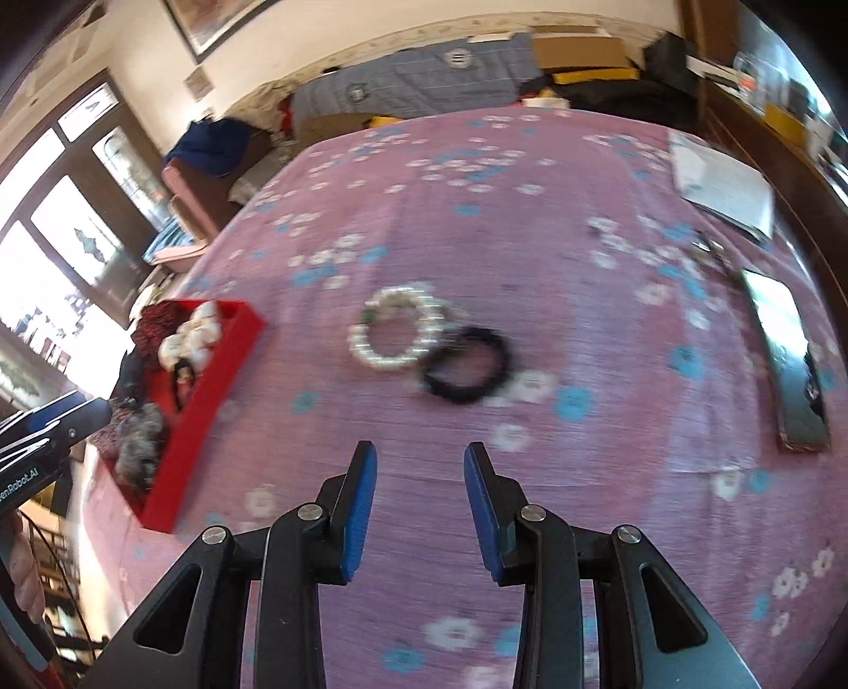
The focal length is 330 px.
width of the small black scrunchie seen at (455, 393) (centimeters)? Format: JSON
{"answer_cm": 6.0}
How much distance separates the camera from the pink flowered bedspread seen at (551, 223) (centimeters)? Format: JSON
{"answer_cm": 26.2}
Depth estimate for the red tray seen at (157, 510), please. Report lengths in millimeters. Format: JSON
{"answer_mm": 194}
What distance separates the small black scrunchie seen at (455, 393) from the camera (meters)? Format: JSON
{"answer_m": 0.207}
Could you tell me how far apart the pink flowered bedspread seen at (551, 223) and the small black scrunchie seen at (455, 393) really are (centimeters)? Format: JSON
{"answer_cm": 18.7}
